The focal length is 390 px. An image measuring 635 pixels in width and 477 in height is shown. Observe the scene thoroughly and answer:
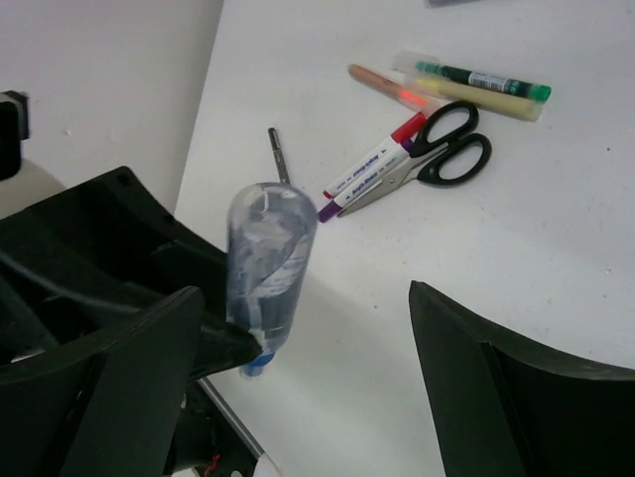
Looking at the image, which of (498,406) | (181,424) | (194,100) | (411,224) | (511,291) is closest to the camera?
(498,406)

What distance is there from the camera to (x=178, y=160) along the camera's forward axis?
69.6 centimetres

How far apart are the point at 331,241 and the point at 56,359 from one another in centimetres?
32.1

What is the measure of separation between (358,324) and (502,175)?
17.5 cm

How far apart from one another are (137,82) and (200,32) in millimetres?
141

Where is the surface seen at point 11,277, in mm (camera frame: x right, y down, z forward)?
(-128, 15, 162)

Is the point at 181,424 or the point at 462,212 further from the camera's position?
the point at 181,424

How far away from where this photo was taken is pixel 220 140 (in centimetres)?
58.0

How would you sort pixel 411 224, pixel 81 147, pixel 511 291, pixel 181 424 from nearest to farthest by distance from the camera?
pixel 511 291 < pixel 411 224 < pixel 181 424 < pixel 81 147

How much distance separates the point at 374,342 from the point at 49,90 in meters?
0.571

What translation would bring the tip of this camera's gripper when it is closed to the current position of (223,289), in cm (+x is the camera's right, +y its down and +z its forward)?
(-4.7, 0.7, 6.3)

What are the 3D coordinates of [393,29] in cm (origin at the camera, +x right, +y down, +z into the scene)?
(6.8, -19.6, 35.9)

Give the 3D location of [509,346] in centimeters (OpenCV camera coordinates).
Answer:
(4.1, 2.3, 8.5)

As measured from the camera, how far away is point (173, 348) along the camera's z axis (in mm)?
120

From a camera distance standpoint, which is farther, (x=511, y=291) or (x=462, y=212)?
(x=462, y=212)

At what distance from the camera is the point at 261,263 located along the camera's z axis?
0.142 m

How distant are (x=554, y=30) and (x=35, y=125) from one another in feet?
2.094

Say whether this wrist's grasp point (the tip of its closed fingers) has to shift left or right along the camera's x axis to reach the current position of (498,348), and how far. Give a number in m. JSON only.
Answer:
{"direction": "right", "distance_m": 0.044}

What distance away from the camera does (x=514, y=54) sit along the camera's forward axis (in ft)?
0.907

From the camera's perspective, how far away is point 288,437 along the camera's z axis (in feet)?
1.354

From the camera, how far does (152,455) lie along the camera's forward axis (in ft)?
0.345

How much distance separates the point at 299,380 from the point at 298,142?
25.9 cm

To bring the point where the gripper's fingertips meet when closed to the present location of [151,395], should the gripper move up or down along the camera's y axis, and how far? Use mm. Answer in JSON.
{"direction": "down", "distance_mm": 22}

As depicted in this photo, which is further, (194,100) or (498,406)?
(194,100)

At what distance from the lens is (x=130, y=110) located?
626 millimetres

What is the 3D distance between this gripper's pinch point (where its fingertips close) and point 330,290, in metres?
0.241

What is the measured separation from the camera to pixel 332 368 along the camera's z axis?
0.376 metres
